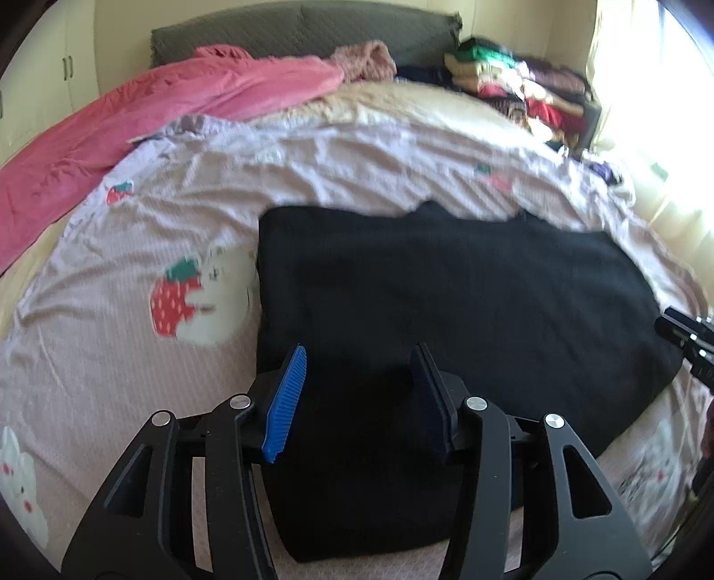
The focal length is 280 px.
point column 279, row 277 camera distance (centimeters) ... 16.1
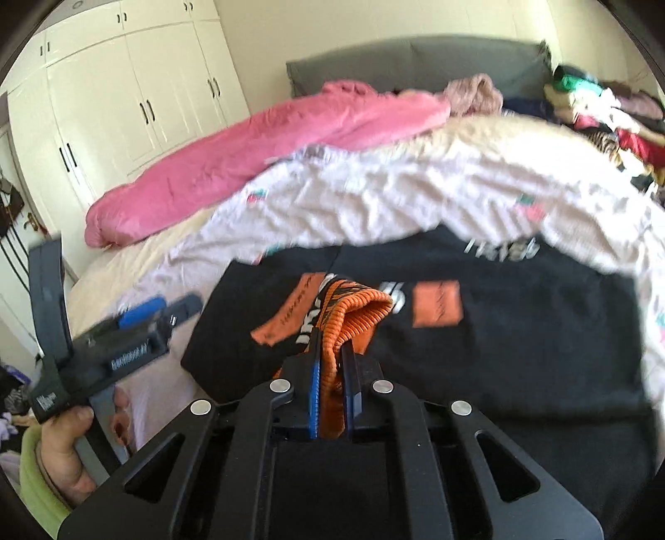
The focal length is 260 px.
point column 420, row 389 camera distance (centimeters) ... 15.8
